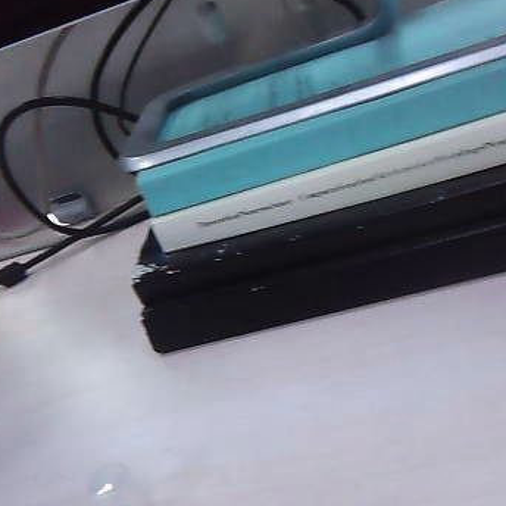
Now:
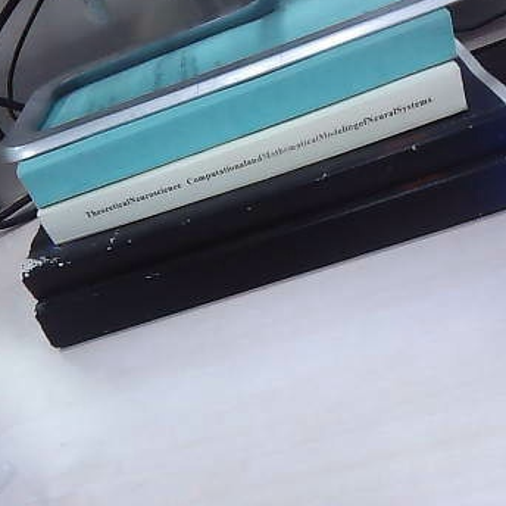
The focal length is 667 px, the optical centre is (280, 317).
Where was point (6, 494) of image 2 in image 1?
[111, 493]
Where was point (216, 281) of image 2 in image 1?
[320, 298]
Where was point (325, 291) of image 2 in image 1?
[433, 315]
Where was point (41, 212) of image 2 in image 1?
[155, 220]
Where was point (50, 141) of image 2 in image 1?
[168, 153]
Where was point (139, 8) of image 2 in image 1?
[251, 26]
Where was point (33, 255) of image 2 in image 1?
[142, 261]
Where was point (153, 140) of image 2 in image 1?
[269, 155]
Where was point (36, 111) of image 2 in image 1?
[151, 122]
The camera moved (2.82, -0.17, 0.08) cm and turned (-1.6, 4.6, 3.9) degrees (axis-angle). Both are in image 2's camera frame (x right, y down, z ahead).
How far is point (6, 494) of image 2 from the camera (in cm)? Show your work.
In image 1: (111, 493)
Lens distortion: small
Without the rotation = (111, 493) rotated by (1.6, -4.6, -3.9) degrees = (66, 490)
Parallax in x = 66 − 6 = 60 px
Pixels from centre = 66 − 280 = -214 px
Depth = (focal length × move right − pixels from centre × move ahead) ÷ parallax = (667 × 2.82 − (-214) × 0.08) ÷ 60 = (1880.94 − (-17.12)) ÷ 60 = 1898.06 ÷ 60 = 31.6 cm
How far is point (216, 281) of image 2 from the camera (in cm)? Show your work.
In image 1: (320, 298)
Lens distortion: small
Without the rotation = (320, 298) rotated by (1.6, -4.6, -3.9) degrees = (264, 279)
Parallax in x = 264 − 216 = 48 px
Pixels from centre = 264 − 280 = -16 px
Depth = (focal length × move right − pixels from centre × move ahead) ÷ parallax = (667 × 2.82 − (-16) × 0.08) ÷ 48 = (1880.94 − (-1.28)) ÷ 48 = 1882.22 ÷ 48 = 39.2 cm
